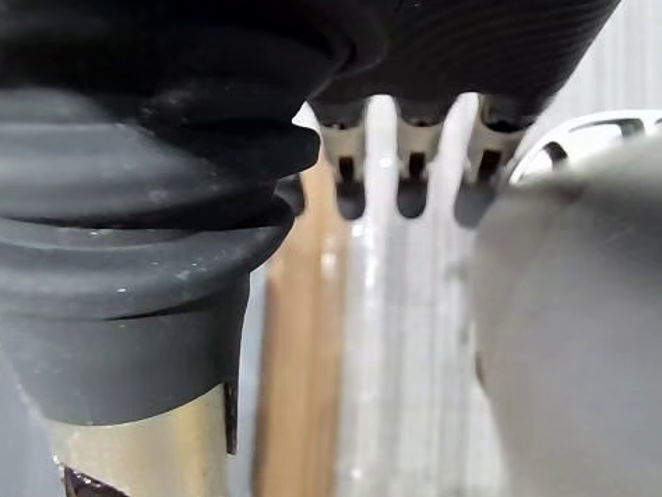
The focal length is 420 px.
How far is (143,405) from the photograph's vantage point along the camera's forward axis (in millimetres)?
65

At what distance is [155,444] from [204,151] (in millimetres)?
48

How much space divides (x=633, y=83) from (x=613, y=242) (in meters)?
0.53

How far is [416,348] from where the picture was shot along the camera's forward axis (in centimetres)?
58.6

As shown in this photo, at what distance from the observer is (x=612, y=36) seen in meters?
0.51

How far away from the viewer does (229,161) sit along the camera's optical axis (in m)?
0.05

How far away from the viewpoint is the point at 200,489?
0.08 meters

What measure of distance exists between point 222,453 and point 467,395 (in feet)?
1.79

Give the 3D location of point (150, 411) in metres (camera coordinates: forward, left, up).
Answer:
(0.066, 0.027, -0.025)

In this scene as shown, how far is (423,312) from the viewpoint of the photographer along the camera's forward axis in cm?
58.5

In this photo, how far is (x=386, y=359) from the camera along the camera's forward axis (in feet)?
1.97

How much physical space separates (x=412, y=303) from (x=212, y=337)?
545 millimetres

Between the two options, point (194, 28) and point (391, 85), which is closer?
point (194, 28)

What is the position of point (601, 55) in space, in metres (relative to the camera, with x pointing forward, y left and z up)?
(0.517, -0.343, 0.246)

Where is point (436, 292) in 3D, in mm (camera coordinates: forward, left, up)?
(581, -148, -62)

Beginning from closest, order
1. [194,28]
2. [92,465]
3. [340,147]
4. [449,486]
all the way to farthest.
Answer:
[194,28] → [92,465] → [340,147] → [449,486]

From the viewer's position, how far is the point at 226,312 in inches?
2.66

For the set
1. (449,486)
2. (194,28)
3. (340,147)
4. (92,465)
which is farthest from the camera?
(449,486)

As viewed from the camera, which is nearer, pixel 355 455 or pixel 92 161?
pixel 92 161

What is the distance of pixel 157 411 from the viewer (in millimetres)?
66

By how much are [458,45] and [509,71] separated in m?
0.02

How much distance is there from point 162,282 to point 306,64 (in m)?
0.04

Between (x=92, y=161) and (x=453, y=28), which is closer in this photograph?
(x=92, y=161)
